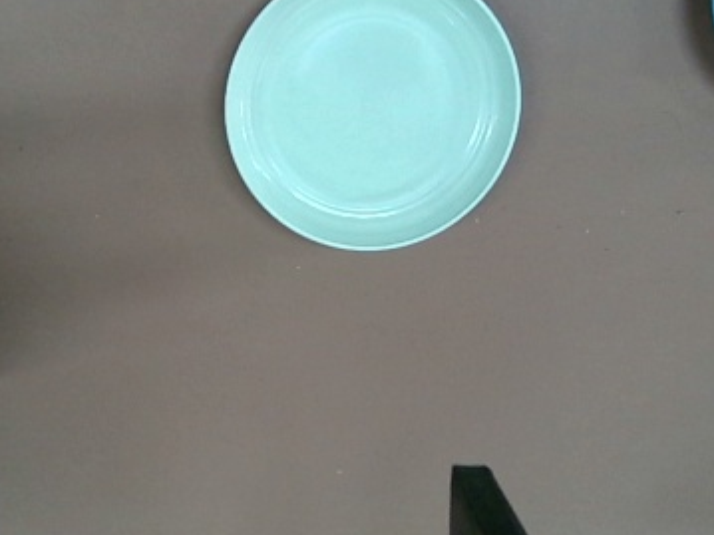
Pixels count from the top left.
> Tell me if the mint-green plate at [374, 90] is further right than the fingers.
Yes
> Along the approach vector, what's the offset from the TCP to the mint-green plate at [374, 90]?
~0.376 meters
